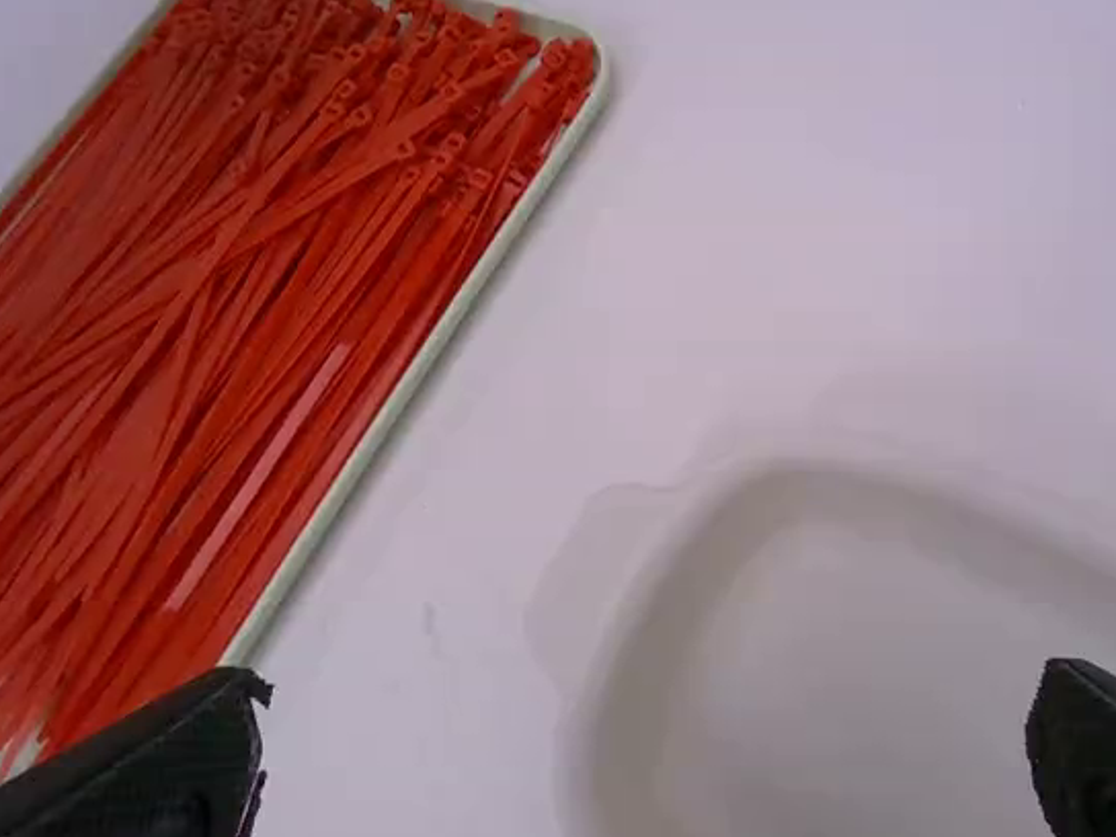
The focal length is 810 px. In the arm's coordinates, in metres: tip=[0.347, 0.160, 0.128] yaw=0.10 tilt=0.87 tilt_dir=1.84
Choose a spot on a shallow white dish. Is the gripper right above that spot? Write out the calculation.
Shallow white dish: pixel (620, 507)
Spot straight below the gripper: (765, 738)
Offset right in the picture ~ -0.046 m
Offset up in the picture ~ 0.076 m
Picture right, in the arm's axes = (cos(yaw), sin(yaw)) = (cos(0.10), sin(0.10)) = (0.995, 0.100)
Picture up, in the arm's axes = (-sin(yaw), cos(yaw)) = (-0.100, 0.995)
Move = offset right * picture right + offset up * picture up = -0.046 * (0.995, 0.100) + 0.076 * (-0.100, 0.995) = (-0.053, 0.071) m
New position = tip + move = (0.347, 0.160) + (-0.053, 0.071) = (0.294, 0.231) m
Distance to move = sqrt((-0.053)**2 + 0.071**2) = 0.089 m
Lined up (within 0.02 m)? 0.089 >= 0.02, so no
